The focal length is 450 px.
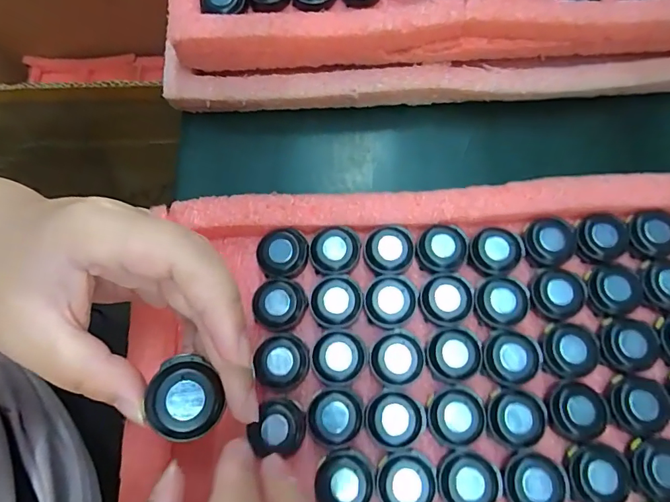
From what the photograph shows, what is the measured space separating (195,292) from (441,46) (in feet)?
0.80

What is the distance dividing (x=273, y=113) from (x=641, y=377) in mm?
282

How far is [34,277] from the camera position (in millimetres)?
158

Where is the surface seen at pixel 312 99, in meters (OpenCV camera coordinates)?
(-0.016, -0.104, 0.310)

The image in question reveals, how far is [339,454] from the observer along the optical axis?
0.23 meters

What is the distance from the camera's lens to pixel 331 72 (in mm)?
308

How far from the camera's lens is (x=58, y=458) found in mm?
321

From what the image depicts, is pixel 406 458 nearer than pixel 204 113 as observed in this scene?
Yes

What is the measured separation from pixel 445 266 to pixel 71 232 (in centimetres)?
18.6

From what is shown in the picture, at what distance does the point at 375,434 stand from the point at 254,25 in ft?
0.82

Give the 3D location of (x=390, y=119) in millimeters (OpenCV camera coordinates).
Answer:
(41, -96, 329)

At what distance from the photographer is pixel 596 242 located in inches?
10.26

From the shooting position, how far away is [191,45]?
29.1cm

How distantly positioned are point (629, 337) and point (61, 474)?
0.37 metres

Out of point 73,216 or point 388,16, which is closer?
point 73,216

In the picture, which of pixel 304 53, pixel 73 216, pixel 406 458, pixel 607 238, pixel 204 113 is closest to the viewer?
pixel 73 216

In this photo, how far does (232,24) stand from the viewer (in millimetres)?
284

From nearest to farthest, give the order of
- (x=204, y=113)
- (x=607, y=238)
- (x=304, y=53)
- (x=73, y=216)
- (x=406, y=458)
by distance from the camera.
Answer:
(x=73, y=216), (x=406, y=458), (x=607, y=238), (x=304, y=53), (x=204, y=113)

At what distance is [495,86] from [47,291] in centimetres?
28.3

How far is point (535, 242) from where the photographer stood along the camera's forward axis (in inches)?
10.25

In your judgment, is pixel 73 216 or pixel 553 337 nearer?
pixel 73 216

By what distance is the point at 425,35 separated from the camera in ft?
0.96

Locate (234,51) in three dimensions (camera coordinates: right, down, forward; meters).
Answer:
(-0.066, -0.131, 0.296)
